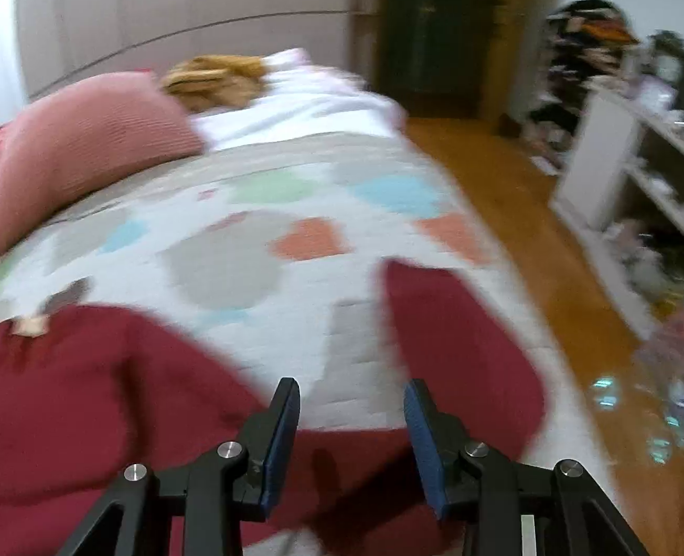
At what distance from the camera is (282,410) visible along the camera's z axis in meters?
0.091

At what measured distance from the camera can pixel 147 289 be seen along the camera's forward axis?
0.776ft

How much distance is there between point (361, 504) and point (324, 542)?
0.031m

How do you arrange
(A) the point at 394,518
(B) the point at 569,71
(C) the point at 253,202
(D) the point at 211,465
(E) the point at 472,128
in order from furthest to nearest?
(E) the point at 472,128, (B) the point at 569,71, (C) the point at 253,202, (A) the point at 394,518, (D) the point at 211,465

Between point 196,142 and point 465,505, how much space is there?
0.498m

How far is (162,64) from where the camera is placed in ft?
4.392

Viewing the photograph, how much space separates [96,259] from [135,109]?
24.4 cm

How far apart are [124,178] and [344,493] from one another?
18.73 inches

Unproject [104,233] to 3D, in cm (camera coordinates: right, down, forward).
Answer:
(-26.7, -5.7, 29.2)

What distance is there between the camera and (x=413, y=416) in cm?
9.9

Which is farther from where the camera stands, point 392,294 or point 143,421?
point 392,294

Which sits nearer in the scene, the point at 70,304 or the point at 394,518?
the point at 394,518

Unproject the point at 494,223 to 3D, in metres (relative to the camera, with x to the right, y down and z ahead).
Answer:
(0.621, -0.230, 1.211)

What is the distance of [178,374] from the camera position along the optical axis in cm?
17.1

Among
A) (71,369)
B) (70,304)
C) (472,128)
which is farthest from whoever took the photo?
(472,128)

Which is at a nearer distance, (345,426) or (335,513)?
(335,513)

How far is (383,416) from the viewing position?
0.565 ft

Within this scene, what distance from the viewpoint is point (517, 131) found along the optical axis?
1.863 metres

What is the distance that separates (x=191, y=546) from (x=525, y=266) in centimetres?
123.2

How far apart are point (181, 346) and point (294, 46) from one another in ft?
6.210

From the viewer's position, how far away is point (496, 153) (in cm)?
172.8

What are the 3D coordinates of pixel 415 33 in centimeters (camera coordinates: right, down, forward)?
(60.6, -209.7, 212.8)

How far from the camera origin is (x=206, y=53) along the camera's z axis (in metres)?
1.380
